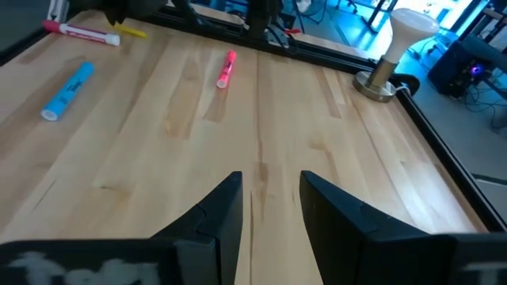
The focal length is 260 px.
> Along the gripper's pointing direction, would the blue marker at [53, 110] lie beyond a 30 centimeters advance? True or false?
False
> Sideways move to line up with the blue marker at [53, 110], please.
10 inches left or so.
